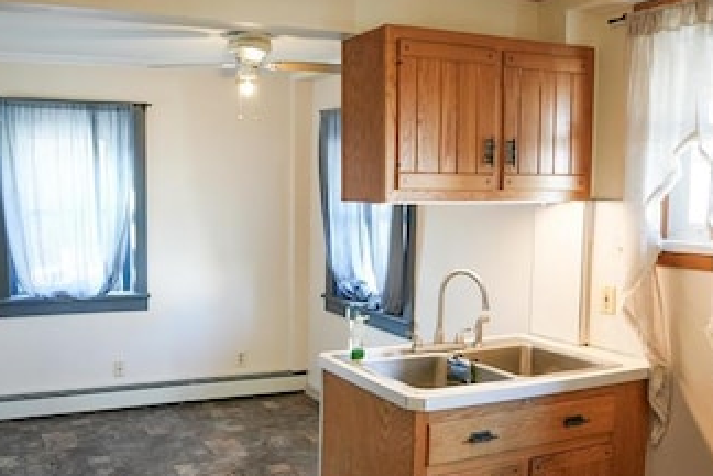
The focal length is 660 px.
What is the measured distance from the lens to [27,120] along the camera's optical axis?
13.7 ft

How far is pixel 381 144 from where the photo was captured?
2.52 metres

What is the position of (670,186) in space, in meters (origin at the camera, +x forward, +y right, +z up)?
(2.79, 1.16, 0.20)

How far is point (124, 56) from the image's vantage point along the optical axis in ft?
13.6

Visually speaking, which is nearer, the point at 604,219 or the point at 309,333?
the point at 604,219

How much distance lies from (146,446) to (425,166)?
8.88 feet

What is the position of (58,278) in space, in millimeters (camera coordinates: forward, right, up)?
(4399, -2137, -293)

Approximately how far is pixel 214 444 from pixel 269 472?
1.80ft

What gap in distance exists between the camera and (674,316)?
9.31 feet

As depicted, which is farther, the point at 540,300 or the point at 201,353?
the point at 201,353

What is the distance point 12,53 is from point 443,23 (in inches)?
112

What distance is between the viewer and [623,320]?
2974 mm

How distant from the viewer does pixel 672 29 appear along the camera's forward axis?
278 centimetres

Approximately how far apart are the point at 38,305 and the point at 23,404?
0.72m

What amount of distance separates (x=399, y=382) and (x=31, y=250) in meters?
2.97

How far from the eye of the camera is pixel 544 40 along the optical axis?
124 inches

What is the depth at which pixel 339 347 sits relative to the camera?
4913mm

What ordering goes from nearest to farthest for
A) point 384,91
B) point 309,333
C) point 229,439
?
point 384,91
point 229,439
point 309,333

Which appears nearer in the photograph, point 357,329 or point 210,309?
point 357,329

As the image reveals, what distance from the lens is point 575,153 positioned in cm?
305

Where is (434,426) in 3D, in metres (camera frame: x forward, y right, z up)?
(2.31, 0.25, -0.64)

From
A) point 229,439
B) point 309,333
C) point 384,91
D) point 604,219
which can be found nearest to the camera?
point 384,91

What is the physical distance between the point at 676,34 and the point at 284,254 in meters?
3.19
